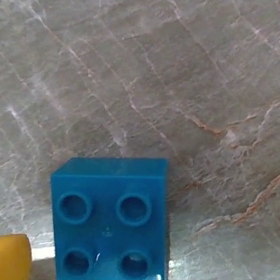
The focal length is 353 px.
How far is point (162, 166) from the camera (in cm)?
10.3
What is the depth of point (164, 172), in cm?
9.8
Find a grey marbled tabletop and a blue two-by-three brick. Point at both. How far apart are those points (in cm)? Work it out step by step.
Grey marbled tabletop: at (274, 43), depth ~ 10.5 cm
Blue two-by-three brick: at (110, 243), depth ~ 9.7 cm
Gap in the image plane ~ 7.5 cm
Depth gap = 10.5 - 9.7 = 0.8 cm
Straight-line distance = sqrt(gap in the image plane**2 + depth gap**2) = sqrt(7.5**2 + 0.8**2) = 7.5 cm
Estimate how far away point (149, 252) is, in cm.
9.7
